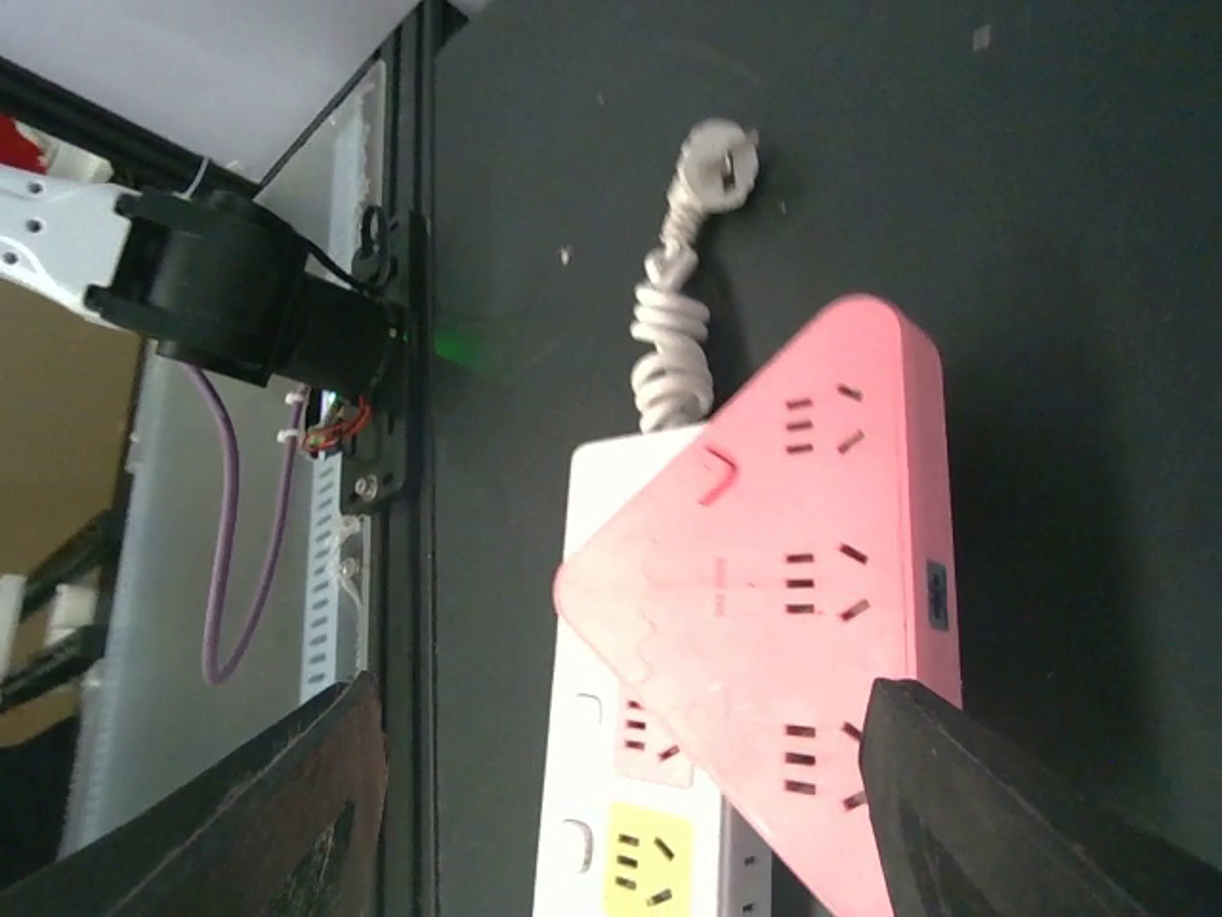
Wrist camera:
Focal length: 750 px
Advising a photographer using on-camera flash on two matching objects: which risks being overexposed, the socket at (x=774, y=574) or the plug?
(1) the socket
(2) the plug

1

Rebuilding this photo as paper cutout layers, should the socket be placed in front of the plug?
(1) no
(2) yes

2

